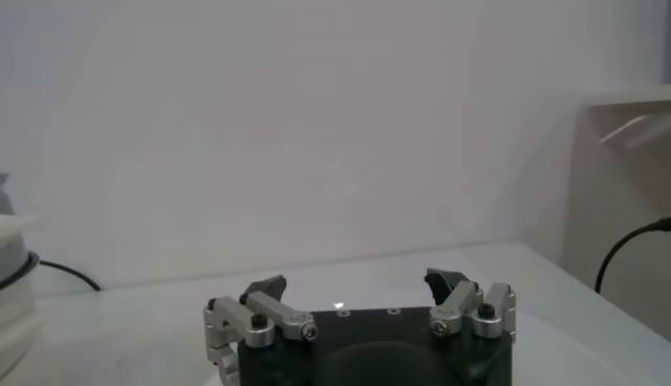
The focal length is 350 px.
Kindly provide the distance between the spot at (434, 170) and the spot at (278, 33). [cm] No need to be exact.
31 centimetres
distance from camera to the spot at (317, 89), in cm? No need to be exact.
51 centimetres
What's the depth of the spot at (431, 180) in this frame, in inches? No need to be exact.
22 inches
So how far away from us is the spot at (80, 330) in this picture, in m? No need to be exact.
0.47 metres
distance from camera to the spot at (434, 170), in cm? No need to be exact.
55 centimetres
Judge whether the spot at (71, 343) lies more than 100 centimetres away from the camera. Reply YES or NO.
NO
